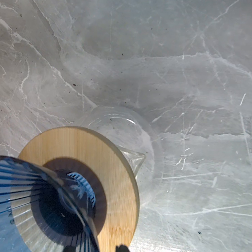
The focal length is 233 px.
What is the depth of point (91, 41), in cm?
28.1
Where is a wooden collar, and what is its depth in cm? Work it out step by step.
Pixel: (113, 175)
Edges: (49, 129), (133, 235)
Size in pixels = √((133 − 49)² + (235 − 129)²) = 135 px
Actual size ≈ 8.7 cm
Depth = focal length × actual size / size in pixels = 233 × 8.7 / 135 = 15.0 cm
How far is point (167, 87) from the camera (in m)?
0.255
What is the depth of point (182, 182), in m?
0.255
